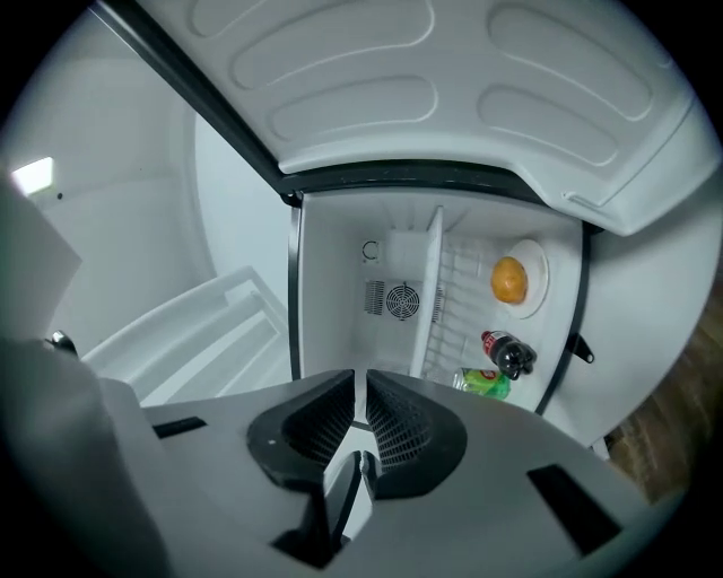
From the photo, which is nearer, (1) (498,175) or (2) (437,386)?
(2) (437,386)

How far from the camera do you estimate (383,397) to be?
84mm

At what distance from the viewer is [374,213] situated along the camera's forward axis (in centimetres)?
28.3

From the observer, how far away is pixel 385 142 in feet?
0.383

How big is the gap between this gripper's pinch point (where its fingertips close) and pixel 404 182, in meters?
0.180

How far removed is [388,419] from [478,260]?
0.402 metres

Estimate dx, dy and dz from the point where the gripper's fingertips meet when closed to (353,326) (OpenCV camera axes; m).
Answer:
(-0.017, 0.058, 0.360)

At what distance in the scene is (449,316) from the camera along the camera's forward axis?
39.3cm

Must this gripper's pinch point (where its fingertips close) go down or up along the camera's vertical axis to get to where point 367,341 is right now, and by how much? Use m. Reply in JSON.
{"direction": "down", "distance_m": 0.099}

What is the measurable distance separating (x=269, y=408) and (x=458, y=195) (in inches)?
9.79

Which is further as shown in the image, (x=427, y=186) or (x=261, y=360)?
(x=261, y=360)

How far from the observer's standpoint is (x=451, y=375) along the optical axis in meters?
0.383

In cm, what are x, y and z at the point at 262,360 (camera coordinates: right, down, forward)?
(-63.5, 47.3, 95.4)

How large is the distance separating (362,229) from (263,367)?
1.022 meters

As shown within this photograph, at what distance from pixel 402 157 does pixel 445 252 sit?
0.303m

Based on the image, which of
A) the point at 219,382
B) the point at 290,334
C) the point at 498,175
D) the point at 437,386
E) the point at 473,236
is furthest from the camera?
the point at 219,382

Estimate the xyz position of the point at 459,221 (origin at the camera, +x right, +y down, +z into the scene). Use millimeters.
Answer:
(171, -115, 265)

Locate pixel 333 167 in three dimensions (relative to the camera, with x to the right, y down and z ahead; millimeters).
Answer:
(-28, -121, 150)

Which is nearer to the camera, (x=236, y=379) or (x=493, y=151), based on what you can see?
(x=493, y=151)

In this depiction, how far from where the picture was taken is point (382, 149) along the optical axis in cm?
12.0

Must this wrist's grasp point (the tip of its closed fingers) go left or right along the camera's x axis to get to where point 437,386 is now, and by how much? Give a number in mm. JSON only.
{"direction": "right", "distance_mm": 47}

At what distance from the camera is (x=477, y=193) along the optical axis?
0.165m

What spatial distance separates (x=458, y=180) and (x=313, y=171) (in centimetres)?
14.6

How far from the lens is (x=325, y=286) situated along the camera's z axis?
31.5 cm

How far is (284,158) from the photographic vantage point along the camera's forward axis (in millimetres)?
144

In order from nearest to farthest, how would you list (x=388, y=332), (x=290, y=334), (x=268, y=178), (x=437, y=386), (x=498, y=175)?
(x=437, y=386) < (x=498, y=175) < (x=268, y=178) < (x=290, y=334) < (x=388, y=332)

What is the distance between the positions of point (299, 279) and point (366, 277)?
8.46 inches
